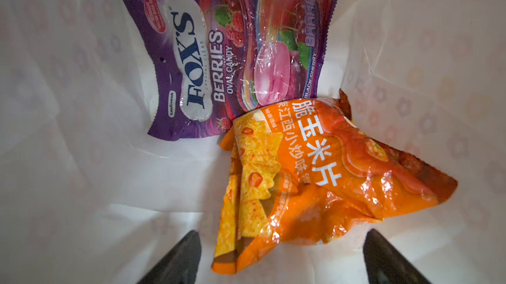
Question: The gripper should point straight at the purple candy packet seen at (219, 54). How far must it move in each in-plane direction? Roughly is fine.
Answer: I'd say 0.05 m to the left and 0.06 m up.

Question: Is the orange packet seen at (321, 178) right of the gripper or left of it?
Answer: The orange packet seen at (321, 178)? right.

Question: If the gripper moves 0.02 m in the direction it points, is it still short of the orange packet seen at (321, 178), or not?
Answer: Yes.

